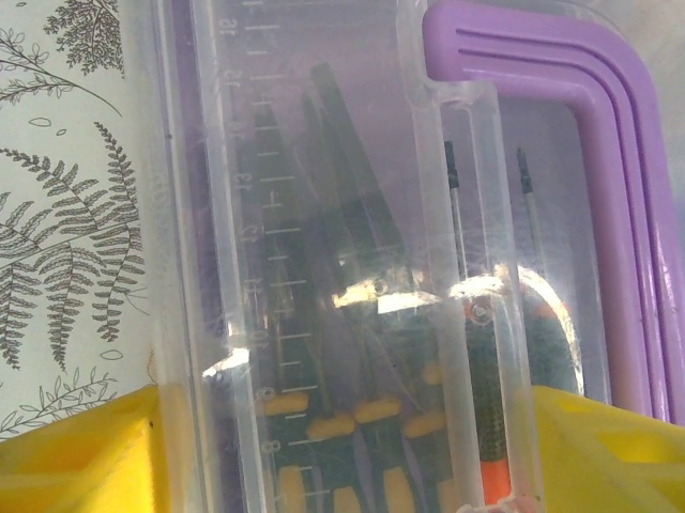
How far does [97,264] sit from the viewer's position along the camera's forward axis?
0.615 ft

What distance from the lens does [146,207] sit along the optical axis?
0.19 m

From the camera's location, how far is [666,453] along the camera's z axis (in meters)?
0.06

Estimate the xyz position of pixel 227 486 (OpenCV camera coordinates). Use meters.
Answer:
(-0.023, 0.045, 0.081)

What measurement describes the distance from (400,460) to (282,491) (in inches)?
1.45

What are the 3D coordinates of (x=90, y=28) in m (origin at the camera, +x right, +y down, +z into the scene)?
(-0.118, -0.106, 0.190)

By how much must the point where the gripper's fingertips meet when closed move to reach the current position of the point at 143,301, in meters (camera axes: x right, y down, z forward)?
(-0.095, -0.014, 0.097)

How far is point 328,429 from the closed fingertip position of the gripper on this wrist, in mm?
36

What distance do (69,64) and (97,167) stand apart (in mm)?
48

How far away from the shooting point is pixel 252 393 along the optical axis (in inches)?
4.84

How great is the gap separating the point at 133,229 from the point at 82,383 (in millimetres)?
72

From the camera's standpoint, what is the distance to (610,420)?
0.07 metres

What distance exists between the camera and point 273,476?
0.12 metres

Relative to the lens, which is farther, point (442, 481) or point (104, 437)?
point (442, 481)

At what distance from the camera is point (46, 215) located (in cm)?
18.4

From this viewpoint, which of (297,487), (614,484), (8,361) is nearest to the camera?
(614,484)

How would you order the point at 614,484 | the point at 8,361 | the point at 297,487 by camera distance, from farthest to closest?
1. the point at 8,361
2. the point at 297,487
3. the point at 614,484

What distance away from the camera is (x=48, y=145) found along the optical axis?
185 millimetres

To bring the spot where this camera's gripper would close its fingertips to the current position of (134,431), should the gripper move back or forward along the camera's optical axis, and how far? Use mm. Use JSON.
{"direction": "back", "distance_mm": 24}

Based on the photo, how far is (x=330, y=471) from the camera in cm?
12.5

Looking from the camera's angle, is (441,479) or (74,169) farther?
(74,169)

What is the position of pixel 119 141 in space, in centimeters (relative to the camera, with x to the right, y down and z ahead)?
(-10.5, -5.4, 19.1)

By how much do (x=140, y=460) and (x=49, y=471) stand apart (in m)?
0.01

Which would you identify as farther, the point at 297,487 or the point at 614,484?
the point at 297,487

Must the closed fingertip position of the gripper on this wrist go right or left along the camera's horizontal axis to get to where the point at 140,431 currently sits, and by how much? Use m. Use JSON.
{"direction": "left", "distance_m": 0.037}

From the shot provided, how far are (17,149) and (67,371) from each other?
10.1 cm

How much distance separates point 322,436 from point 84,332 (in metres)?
0.13
